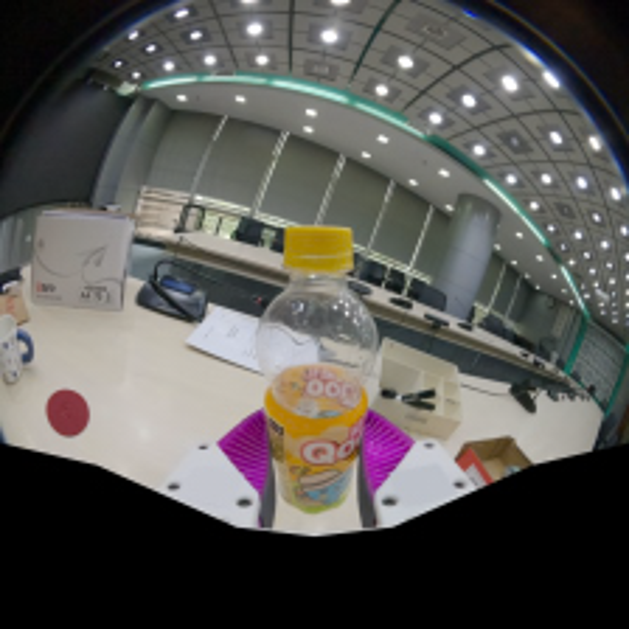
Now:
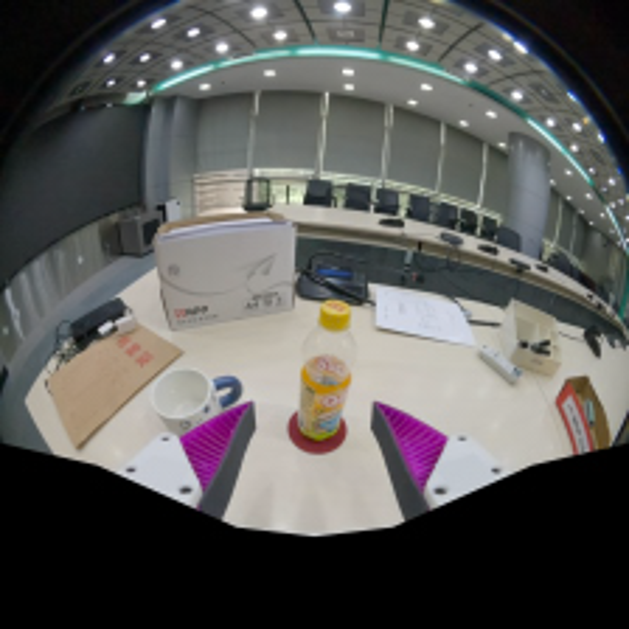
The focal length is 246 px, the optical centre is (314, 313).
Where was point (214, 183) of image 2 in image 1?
[158, 201]
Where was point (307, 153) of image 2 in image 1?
[249, 189]
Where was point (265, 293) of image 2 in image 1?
[96, 285]
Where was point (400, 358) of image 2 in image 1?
[191, 379]
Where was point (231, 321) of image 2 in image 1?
[70, 307]
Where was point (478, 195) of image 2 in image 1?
[412, 256]
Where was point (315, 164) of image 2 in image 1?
[254, 202]
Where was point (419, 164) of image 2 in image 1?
[356, 219]
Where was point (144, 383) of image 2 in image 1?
out of view
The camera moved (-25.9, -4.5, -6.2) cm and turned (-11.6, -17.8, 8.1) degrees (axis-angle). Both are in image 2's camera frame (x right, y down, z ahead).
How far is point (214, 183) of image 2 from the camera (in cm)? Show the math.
In image 1: (158, 201)
Lens distortion: too large to triangulate
Depth ≈ 435.0 cm
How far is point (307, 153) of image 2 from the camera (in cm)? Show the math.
In image 1: (249, 189)
Lens distortion: too large to triangulate
Depth ≈ 419.5 cm
